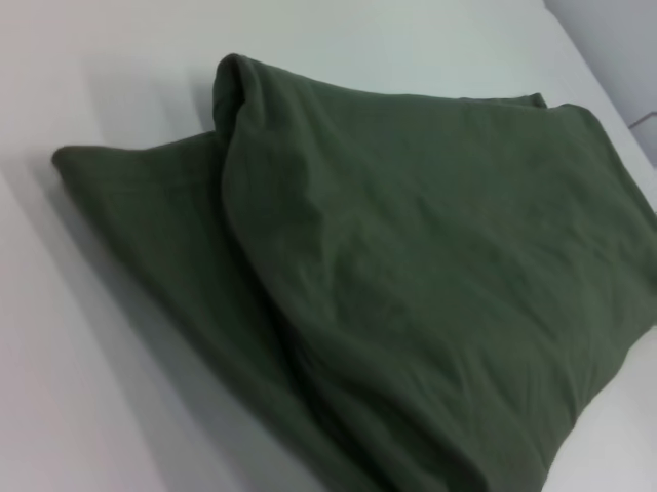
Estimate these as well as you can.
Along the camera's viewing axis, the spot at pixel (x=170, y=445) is 19 cm out.
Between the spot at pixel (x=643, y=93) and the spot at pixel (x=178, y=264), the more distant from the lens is the spot at pixel (x=643, y=93).
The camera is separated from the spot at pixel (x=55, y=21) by 24 cm.
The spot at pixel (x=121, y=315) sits 20 cm from the camera.
